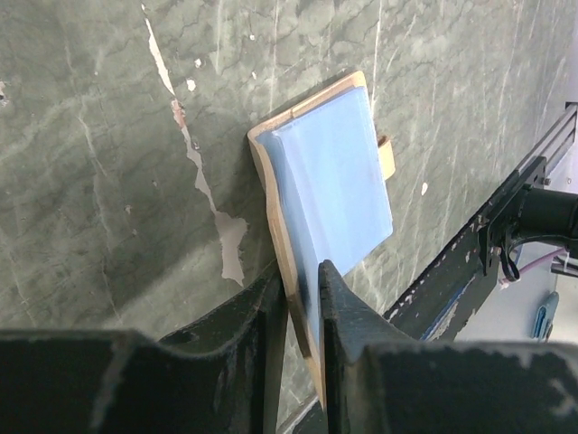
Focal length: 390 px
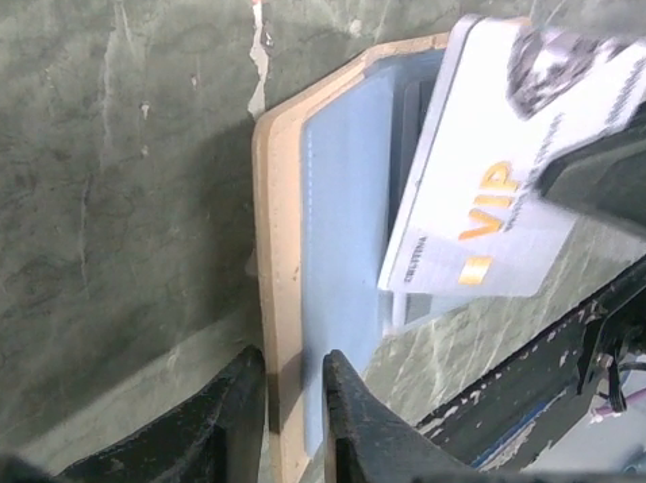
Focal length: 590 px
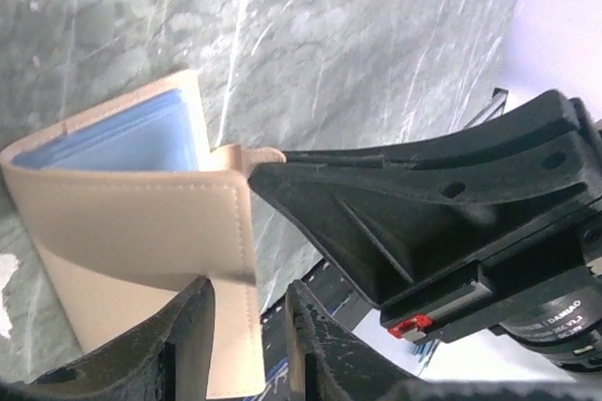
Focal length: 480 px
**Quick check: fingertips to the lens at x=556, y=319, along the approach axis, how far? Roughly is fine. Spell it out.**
one centimetre

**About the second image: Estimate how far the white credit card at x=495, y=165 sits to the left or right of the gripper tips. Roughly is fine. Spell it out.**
right: six centimetres

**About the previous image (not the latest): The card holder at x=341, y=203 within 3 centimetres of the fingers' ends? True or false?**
false

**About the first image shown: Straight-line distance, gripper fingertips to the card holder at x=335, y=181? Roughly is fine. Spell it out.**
six centimetres

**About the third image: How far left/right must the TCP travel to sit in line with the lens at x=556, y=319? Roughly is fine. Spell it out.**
right: twelve centimetres

